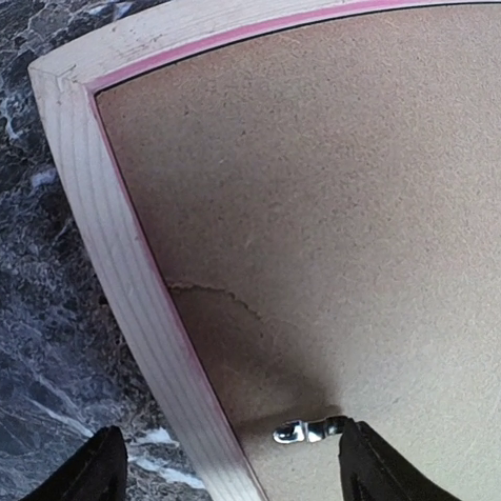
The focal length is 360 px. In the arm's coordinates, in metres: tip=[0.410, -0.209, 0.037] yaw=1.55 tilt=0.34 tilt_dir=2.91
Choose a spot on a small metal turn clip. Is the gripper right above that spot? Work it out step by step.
Small metal turn clip: at (294, 432)
Going straight down, the gripper lands at: (229, 412)
Gap right in the image ≈ 0.022 m
Gap up in the image ≈ -0.009 m
Image right, in the arm's axes = (cos(yaw), sin(yaw)) = (cos(1.55), sin(1.55)) = (0.021, 1.000)
Image up, in the arm's axes = (-sin(yaw), cos(yaw)) = (-1.000, 0.021)
Move = gap right * image right + gap up * image up = 0.022 * (0.021, 1.000) + (-0.009) * (-1.000, 0.021) = (0.009, 0.022) m
Target = tip + move = (0.410, -0.209) + (0.009, 0.022) = (0.419, -0.187) m
Distance to move = sqrt(0.009^2 + 0.022^2) = 0.024 m
Lined up (within 0.02 m)? 0.024 >= 0.02, so no
